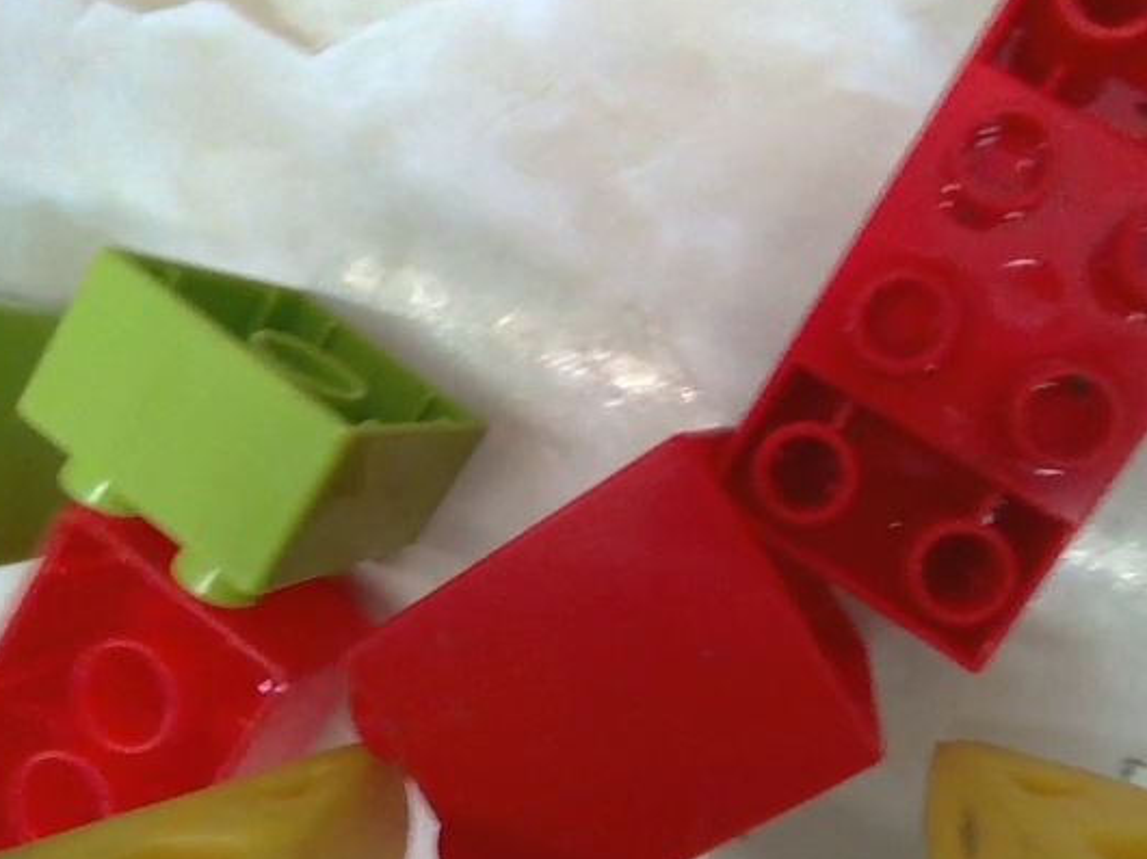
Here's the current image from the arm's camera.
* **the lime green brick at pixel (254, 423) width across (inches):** 1.7
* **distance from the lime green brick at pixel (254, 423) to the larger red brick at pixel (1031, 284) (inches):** 2.7
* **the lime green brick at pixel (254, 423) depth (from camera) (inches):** 3.0
